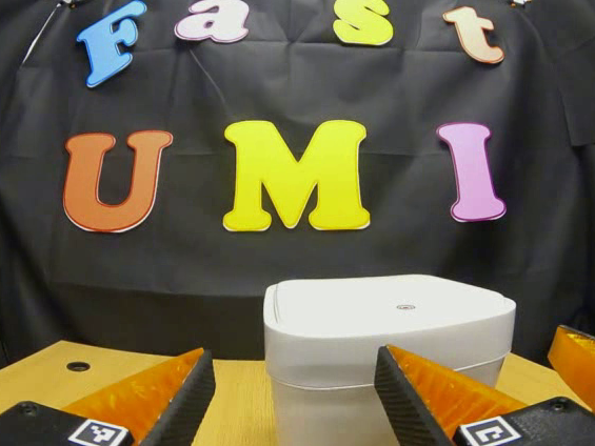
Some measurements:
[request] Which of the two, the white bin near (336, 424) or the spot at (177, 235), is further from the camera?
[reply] the spot at (177, 235)
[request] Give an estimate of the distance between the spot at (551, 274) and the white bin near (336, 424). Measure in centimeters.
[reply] 84.6 centimeters
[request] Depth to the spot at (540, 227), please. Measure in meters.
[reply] 0.729 meters
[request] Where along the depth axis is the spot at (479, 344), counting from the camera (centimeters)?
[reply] 18.8 centimeters
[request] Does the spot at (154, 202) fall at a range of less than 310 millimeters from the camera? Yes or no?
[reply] no
